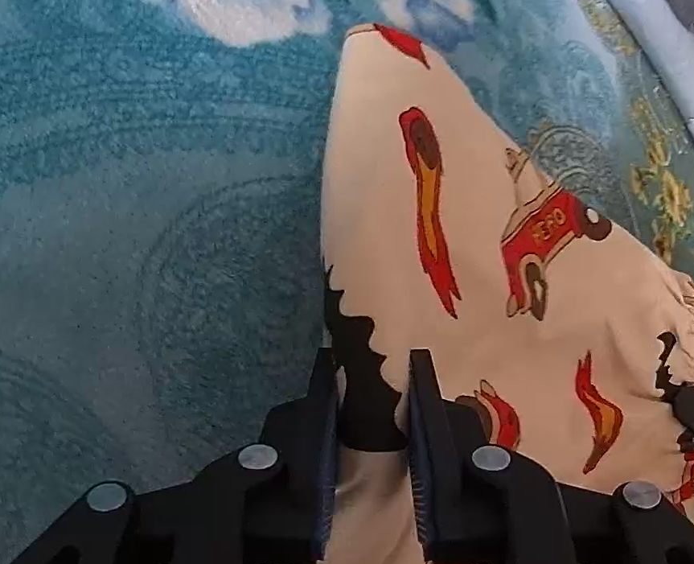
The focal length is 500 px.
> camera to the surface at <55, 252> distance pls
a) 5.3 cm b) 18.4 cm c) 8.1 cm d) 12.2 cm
d)
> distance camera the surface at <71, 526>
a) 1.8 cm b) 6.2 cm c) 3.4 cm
b)
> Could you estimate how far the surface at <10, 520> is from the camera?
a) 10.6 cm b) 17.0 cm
a)
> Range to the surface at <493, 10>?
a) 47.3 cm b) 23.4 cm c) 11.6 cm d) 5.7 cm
b)
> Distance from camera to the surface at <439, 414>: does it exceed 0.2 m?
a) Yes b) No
b)
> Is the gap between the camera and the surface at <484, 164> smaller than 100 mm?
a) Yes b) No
b)
